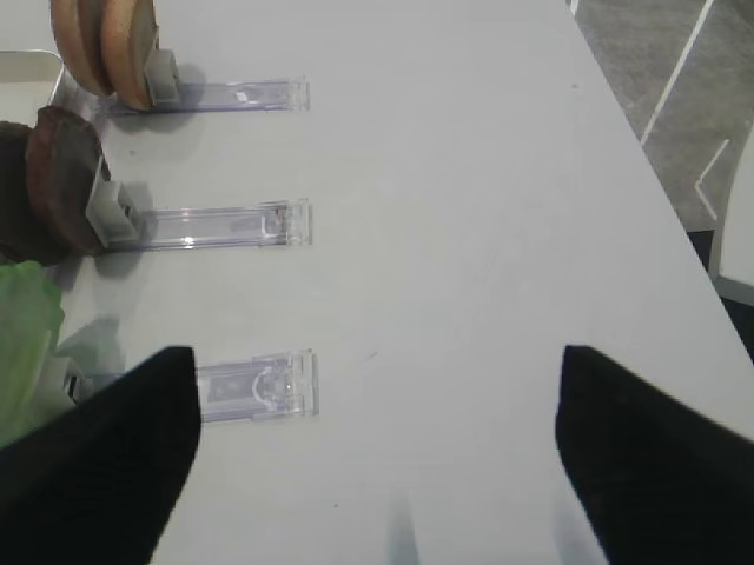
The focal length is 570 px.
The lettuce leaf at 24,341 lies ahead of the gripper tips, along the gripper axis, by 145 mm.
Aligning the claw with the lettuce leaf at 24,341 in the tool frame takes 172 mm to the left and 71 mm down.
